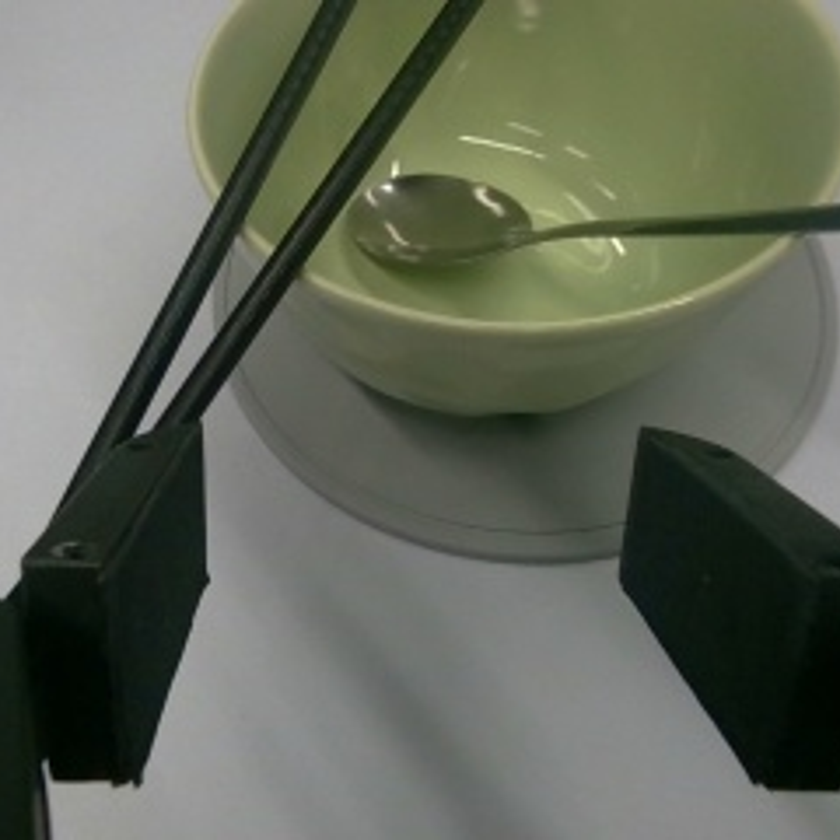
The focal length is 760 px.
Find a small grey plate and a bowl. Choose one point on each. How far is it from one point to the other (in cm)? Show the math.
Small grey plate: at (498, 488), depth ~ 17.3 cm
Bowl: at (617, 106), depth ~ 18.7 cm
Gap across the image ~ 9.8 cm
Depth gap = 18.7 - 17.3 = 1.4 cm
Total distance = sqrt(gap across the image**2 + depth gap**2) = sqrt(9.8**2 + 1.4**2) = 9.9 cm
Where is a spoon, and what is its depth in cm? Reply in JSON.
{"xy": [428, 218], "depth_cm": 19.2}
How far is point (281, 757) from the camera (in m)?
0.153
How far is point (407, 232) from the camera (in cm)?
19.1
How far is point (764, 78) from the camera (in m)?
0.155
